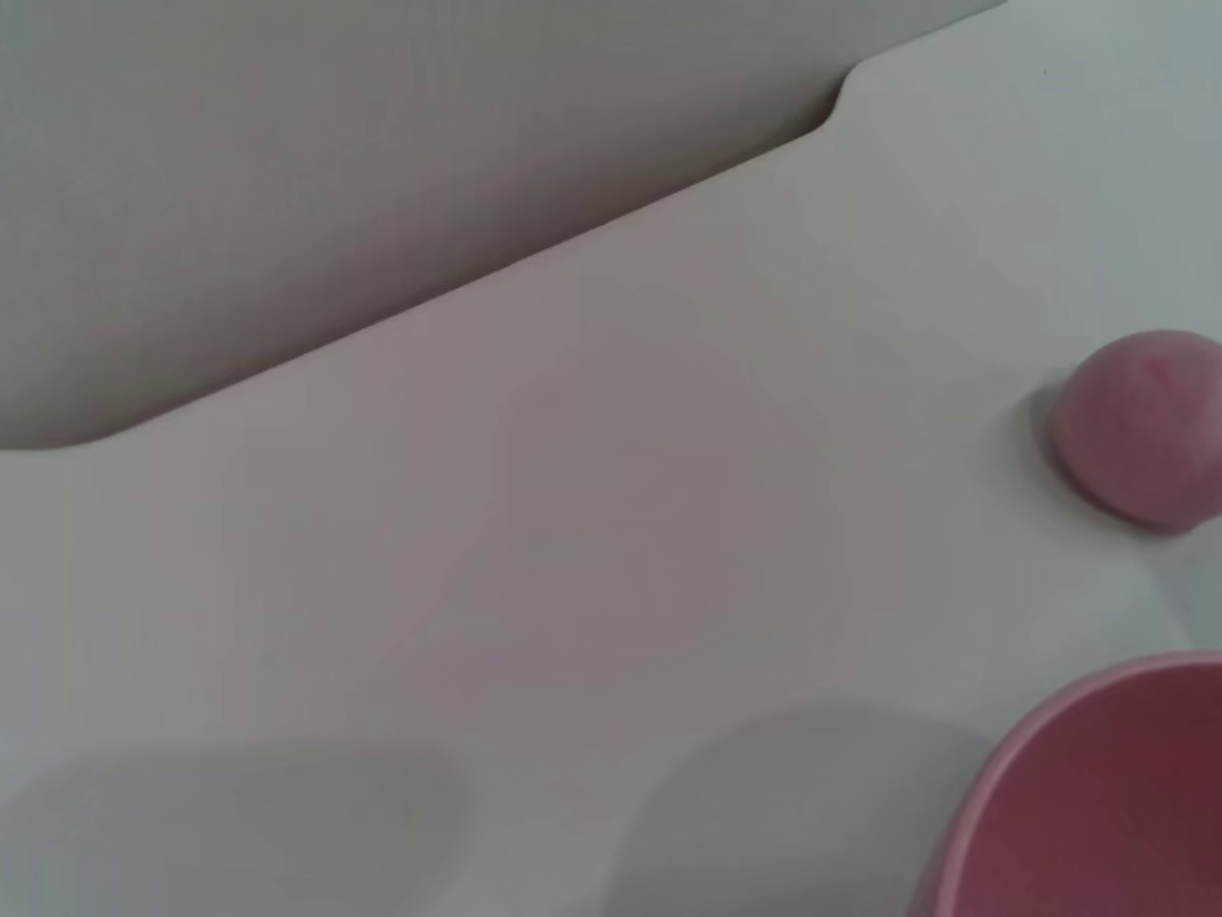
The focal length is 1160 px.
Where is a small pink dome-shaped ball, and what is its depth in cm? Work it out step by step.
Pixel: (1138, 409)
Edge pixels: (1136, 335), (1136, 520)
Span in the image = 520 - 335 = 185 px
Real span ≈ 6.0 cm
Depth = focal length · real span / span in the image = 1160 · 6.0 / 185 = 37.6 cm
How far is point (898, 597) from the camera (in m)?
0.346
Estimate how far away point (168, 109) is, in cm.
30.4
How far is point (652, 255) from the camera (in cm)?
42.1
